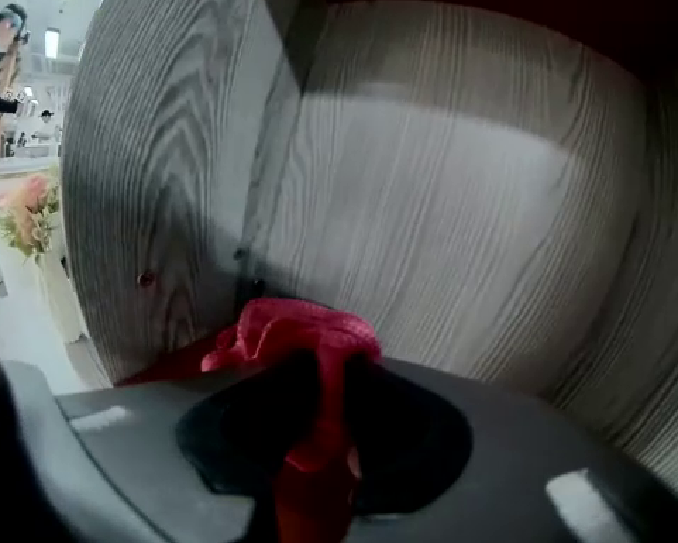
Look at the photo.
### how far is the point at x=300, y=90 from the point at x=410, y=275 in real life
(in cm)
Best guess: 15.3 centimetres.

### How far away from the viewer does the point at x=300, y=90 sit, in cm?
Its depth is about 12.1 centimetres.

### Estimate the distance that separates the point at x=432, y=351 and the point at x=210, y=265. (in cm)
roughly 16.0 centimetres

